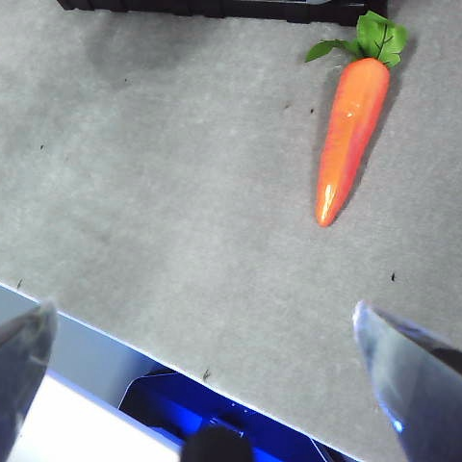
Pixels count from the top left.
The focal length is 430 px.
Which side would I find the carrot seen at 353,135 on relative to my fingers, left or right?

Right

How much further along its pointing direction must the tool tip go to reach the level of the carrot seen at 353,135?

23.2 cm

